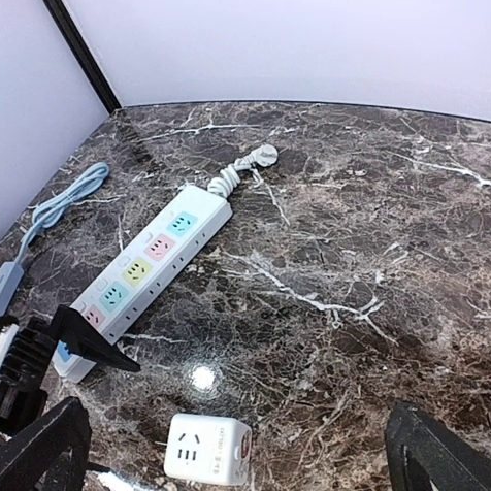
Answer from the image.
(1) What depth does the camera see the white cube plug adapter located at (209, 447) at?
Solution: 0.245 m.
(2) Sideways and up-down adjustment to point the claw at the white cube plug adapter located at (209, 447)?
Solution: 0.023 m to the left and 0.161 m down.
